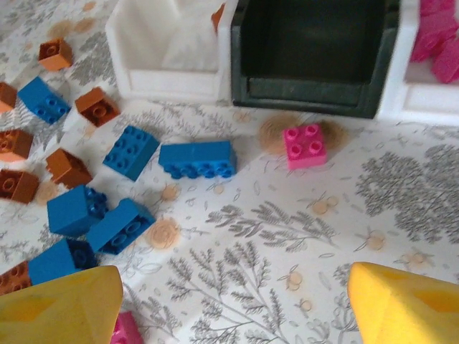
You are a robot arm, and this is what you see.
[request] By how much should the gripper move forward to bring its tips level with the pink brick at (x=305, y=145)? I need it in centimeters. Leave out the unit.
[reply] 15.1
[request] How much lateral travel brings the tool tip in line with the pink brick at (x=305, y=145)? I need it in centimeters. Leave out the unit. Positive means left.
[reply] -6.1
